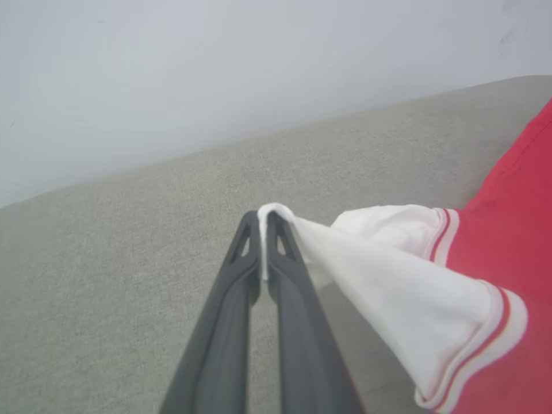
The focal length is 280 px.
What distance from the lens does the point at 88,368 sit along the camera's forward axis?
19.6 cm

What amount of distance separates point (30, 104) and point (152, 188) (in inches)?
12.52

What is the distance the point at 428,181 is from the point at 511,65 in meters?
0.68

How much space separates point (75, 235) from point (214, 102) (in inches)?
13.74

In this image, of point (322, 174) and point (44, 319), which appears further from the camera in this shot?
point (322, 174)

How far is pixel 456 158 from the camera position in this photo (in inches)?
12.57

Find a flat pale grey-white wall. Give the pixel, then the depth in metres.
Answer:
(140, 87), 0.485 metres

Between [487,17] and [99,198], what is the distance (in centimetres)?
83.5

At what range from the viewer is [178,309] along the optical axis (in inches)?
8.74

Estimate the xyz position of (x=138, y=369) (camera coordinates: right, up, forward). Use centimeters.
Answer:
(-9.5, -11.2, 19.3)

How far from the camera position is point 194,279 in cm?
24.0

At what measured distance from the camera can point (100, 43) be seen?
428 mm

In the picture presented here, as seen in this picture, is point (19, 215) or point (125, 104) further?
point (125, 104)

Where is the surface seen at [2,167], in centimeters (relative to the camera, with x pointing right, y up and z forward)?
(-51.2, 7.5, 50.4)

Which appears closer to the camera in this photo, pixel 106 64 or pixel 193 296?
pixel 193 296

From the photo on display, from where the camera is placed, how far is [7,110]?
0.45 meters

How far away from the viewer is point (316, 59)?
1.773 feet

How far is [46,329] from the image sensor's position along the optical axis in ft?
0.73
